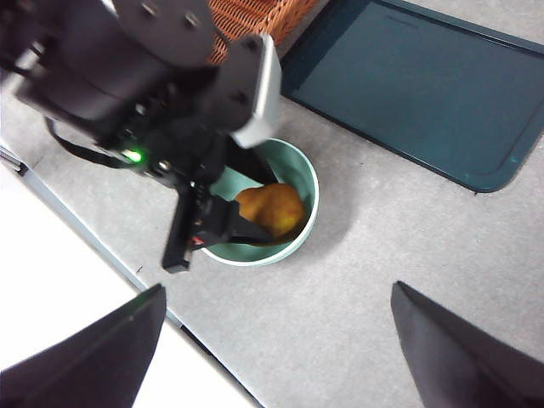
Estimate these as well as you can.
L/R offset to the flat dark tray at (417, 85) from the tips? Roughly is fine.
Right: 0.14 meters.
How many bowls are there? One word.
One
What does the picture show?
A black robotic hand reaches into a pale green bowl holding a brownish-orange lumpy object, on a grey surface with a dark tray and part of an orange-brown basket nearby.
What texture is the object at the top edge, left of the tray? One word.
Woven
